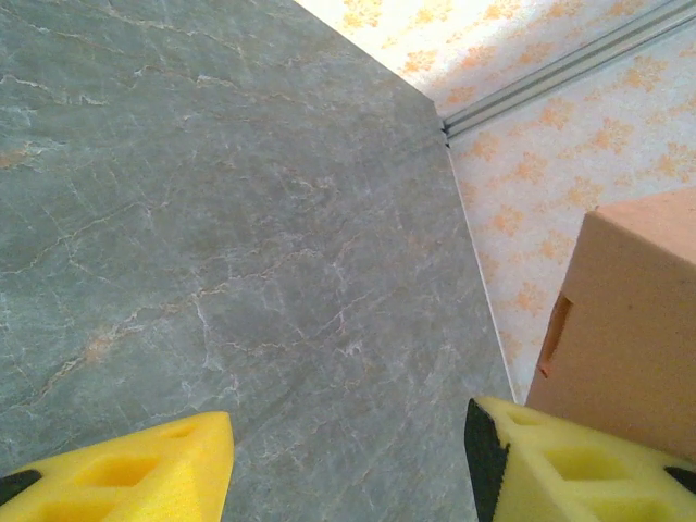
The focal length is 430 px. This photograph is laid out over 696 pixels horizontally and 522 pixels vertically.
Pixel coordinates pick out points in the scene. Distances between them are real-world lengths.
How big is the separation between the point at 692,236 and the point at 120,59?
307 mm

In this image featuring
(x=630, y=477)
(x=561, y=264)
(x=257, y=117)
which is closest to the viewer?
(x=630, y=477)

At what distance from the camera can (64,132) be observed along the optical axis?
22.9 cm

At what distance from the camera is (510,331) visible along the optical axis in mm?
729

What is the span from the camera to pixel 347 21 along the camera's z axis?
503mm

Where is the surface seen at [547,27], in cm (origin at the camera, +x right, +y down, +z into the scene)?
(28.8, -32.9, 59.6)

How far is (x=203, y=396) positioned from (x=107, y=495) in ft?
0.66

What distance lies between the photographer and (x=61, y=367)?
19.8cm

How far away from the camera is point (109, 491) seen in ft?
0.20

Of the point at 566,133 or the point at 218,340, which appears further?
the point at 566,133

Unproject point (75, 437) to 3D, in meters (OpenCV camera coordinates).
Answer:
(-0.122, 0.081, 0.194)

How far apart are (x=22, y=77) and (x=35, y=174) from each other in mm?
54

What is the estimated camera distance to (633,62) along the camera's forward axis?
0.63 m

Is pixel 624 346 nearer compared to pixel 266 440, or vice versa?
pixel 624 346

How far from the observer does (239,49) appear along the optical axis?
0.36 metres

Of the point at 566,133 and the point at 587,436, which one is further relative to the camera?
the point at 566,133

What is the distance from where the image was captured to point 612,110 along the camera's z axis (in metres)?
0.65

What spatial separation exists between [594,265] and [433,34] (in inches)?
22.52

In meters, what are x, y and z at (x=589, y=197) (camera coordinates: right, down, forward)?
(0.387, -0.101, 0.664)

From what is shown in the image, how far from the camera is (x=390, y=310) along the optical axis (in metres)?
0.43

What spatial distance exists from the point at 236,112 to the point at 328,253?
0.456 ft

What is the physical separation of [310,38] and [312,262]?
26.3cm

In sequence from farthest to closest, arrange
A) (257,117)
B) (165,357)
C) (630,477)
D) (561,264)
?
1. (561,264)
2. (257,117)
3. (165,357)
4. (630,477)
